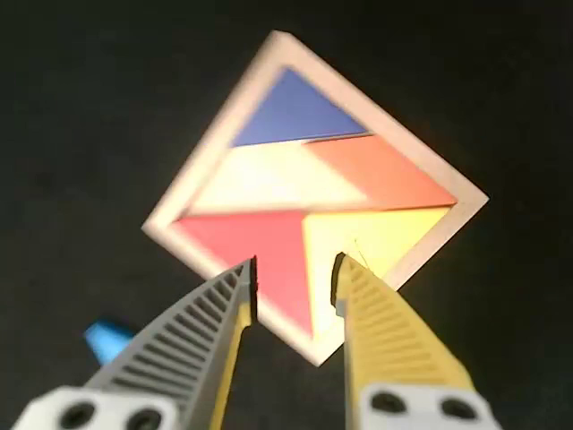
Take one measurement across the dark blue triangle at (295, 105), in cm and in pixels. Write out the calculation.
Real size ≈ 3.5 cm
Edge pixels: (292, 70), (299, 139)
Apparent size = √((299 - 292)² + (139 - 70)²) = 69 px
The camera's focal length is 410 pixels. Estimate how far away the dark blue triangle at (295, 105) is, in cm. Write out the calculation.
Distance from the camera = focal length · real size / apparent size = 410 · 3.5 / 69 = 20.8 cm
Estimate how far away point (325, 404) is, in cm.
23.6
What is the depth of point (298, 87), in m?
0.211
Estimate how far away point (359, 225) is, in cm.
21.8
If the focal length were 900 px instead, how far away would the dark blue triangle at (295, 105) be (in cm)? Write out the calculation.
Distance from the camera = focal length · real size / apparent size = 900 · 3.5 / 69 = 45.7 cm
